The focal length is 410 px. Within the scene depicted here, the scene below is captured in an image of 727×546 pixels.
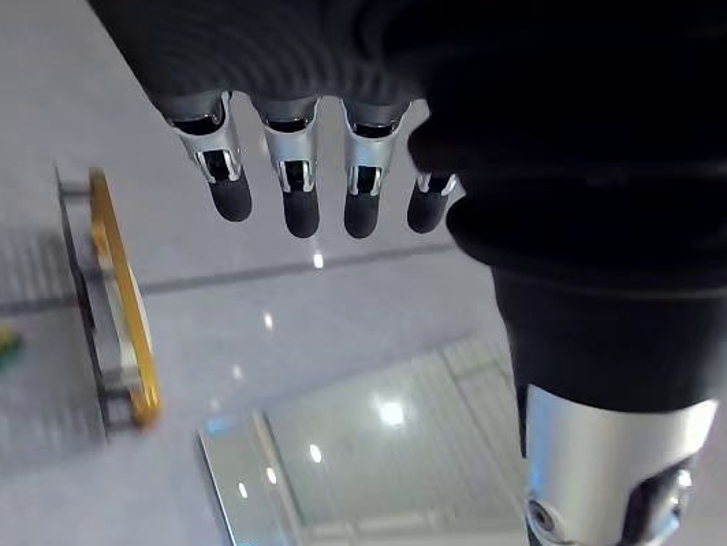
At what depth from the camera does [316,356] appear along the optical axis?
2.051 feet

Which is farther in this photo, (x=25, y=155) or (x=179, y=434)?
(x=25, y=155)

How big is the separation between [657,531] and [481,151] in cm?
15.7

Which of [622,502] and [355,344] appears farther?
[355,344]

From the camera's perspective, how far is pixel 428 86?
6.6 cm

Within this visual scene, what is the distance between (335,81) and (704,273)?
6.7 cm

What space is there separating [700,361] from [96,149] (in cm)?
81.8

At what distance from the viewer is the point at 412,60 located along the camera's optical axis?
0.062 meters

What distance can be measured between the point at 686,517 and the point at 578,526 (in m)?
0.782

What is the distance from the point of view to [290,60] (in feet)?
0.221

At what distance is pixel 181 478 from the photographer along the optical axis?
18.15 inches

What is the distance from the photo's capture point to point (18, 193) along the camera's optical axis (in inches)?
23.40

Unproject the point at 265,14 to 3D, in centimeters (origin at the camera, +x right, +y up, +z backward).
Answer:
(-1.3, 3.6, -6.0)

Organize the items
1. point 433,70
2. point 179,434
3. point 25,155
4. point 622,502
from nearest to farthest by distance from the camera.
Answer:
point 433,70 → point 622,502 → point 179,434 → point 25,155

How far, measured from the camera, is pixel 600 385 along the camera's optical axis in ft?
0.343

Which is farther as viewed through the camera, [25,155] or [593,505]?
[25,155]

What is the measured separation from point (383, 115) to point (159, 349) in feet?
1.651

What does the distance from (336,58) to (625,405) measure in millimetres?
112

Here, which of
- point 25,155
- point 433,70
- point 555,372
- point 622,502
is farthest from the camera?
point 25,155

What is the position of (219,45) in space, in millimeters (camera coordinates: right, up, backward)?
(-22, 35, -67)

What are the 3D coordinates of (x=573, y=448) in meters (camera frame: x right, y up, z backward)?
(0.070, -0.058, -0.132)

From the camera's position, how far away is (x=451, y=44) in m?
0.058

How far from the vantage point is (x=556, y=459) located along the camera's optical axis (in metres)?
0.139
